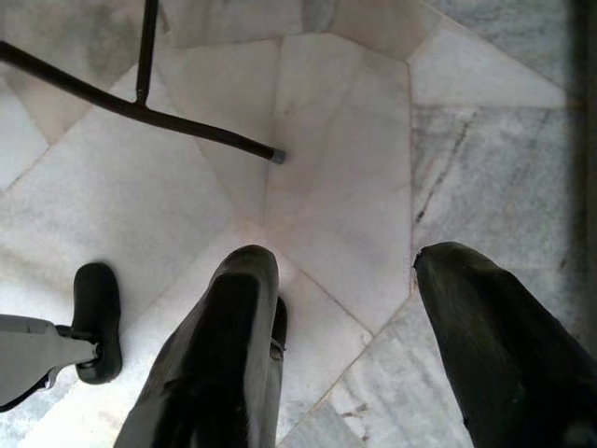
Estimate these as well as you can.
1. Please report the distance between the lens and the white tiled floor near (326, 150).
a. 26 inches
b. 13 inches
c. 7 inches
d. 50 inches
a
2. What's the range from the camera to the surface at (16, 251)?
a. 83 inches
b. 56 inches
c. 38 inches
d. 26 inches
d
3. What's the depth to the surface at (490, 202)?
a. 47 inches
b. 26 inches
c. 14 inches
b
4. Is the surface at (298, 174) more than 38 inches from where the picture was taken?
a. Yes
b. No
b
5. Would the surface at (189, 149) be farther from the viewpoint than the surface at (572, 344)?
a. Yes
b. No
a
6. From the surface at (458, 156), how far is the white tiled floor near (326, 150)?
a. 2 inches
b. 9 inches
c. 6 inches
d. 4 inches
b
7. From the camera, how far is the surface at (210, 122)?
a. 26 inches
b. 66 inches
c. 41 inches
d. 106 inches
a
8. Where along the depth axis is the surface at (458, 156), counting from the camera?
a. 51 inches
b. 13 inches
c. 102 inches
d. 26 inches
d
